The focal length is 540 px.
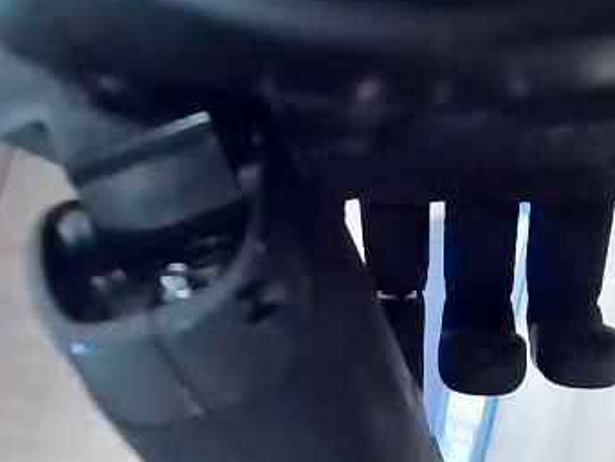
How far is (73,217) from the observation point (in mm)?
55

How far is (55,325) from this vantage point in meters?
0.050

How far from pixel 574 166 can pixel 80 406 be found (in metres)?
0.504

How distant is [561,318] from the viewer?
127mm

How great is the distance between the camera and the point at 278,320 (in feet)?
0.158

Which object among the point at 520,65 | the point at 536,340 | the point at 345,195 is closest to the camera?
the point at 520,65

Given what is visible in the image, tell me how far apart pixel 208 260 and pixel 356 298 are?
16 mm

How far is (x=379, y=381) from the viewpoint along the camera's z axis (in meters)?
0.058

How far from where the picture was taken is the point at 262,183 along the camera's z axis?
0.050 m

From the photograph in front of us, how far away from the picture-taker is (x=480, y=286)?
0.129 m

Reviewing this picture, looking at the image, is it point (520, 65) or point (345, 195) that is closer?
point (520, 65)

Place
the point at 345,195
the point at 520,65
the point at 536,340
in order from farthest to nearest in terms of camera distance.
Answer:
the point at 536,340 > the point at 345,195 > the point at 520,65

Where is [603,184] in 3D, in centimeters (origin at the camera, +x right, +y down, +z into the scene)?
(4.0, -0.7, 7.0)

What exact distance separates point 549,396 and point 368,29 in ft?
0.933

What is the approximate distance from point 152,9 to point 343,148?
0.019 m

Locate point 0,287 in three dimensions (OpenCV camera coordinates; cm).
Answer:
(-24.7, 5.0, 49.1)

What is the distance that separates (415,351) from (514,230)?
0.039m

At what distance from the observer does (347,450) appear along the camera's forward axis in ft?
0.188

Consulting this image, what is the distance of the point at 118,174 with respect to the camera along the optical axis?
0.050 metres

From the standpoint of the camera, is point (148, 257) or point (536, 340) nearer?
point (148, 257)

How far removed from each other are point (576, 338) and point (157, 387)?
0.112 metres

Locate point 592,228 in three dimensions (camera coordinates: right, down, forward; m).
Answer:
(0.069, -0.001, 0.124)

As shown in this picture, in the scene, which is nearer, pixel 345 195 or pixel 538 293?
pixel 345 195
